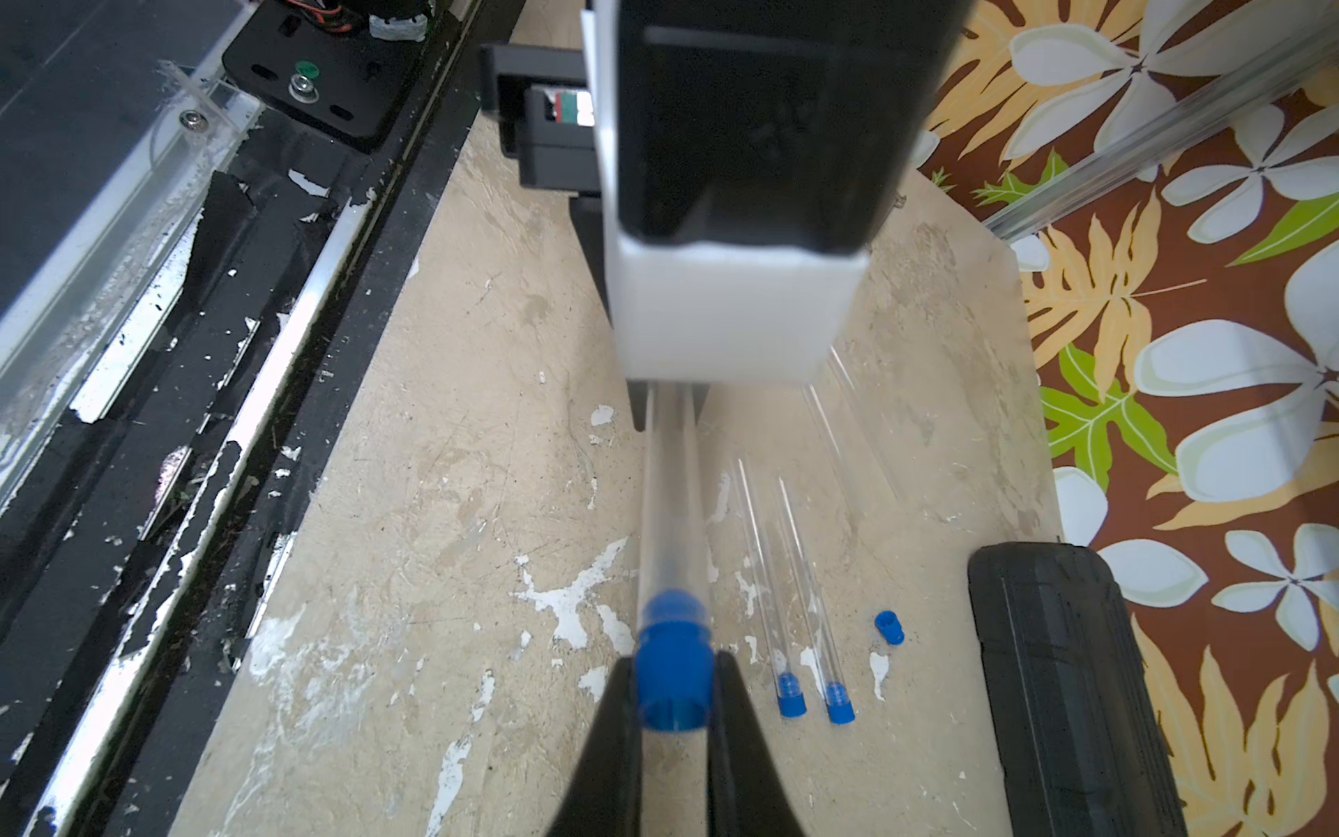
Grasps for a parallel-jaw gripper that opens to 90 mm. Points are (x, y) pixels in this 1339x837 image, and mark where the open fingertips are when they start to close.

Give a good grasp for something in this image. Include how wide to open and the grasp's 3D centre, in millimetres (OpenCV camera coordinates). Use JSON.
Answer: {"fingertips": [[763, 697], [804, 688]], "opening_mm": 35, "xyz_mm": [77, 167, 305]}

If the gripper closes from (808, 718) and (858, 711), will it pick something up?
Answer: Yes

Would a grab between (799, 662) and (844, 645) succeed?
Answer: No

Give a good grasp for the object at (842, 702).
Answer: [[810, 721], [855, 700]]

